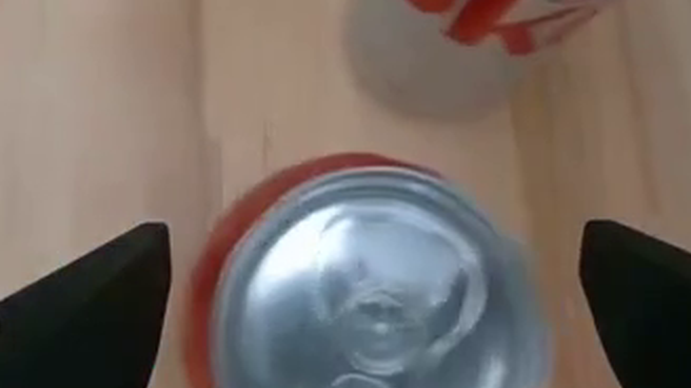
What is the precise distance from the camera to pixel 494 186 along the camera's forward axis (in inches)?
9.77

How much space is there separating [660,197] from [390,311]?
0.18 meters

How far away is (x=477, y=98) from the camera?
9.42 inches

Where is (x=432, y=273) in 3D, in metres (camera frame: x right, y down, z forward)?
(0.014, 0.013, 0.116)

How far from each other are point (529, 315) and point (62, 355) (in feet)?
0.25

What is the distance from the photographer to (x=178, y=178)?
230 millimetres

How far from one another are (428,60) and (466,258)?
0.10 m

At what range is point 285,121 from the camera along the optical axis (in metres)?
0.24

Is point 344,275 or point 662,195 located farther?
point 662,195

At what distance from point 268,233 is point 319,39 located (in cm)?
14.8

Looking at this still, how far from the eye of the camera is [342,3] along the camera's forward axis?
0.820 feet

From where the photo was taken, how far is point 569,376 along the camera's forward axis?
0.794 ft

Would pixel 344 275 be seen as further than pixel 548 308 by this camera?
No

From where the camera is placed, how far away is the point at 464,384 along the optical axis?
0.11 m

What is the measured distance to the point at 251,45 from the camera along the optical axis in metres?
0.24

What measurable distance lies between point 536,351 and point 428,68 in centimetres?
11.1

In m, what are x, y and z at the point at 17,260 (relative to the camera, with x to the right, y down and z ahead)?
(-0.105, 0.021, 0.217)

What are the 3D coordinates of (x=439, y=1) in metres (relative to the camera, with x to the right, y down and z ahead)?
(0.024, -0.049, 0.170)

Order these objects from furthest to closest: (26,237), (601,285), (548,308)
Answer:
1. (548,308)
2. (26,237)
3. (601,285)

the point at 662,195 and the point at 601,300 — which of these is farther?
the point at 662,195

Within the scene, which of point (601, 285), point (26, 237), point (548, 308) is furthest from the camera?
point (548, 308)

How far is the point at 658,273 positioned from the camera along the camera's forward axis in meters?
0.09

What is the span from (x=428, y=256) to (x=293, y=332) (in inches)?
1.00
